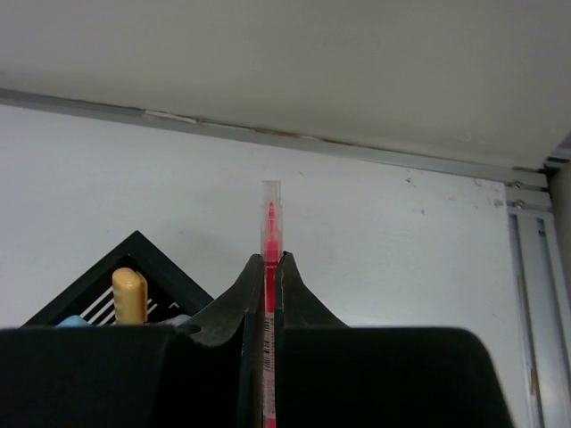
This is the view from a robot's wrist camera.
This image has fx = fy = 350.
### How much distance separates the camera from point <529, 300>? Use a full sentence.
The z-distance from the camera to point <529, 300> is 34.2 cm.

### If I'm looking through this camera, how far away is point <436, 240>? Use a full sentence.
In camera coordinates, point <436, 240> has a depth of 37.6 cm.

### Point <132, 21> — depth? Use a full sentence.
Measured from the camera, point <132, 21> is 39.6 cm away.

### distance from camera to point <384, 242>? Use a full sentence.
The depth of point <384, 242> is 37.7 cm.

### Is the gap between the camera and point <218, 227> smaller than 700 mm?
Yes.

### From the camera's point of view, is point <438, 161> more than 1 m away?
No.

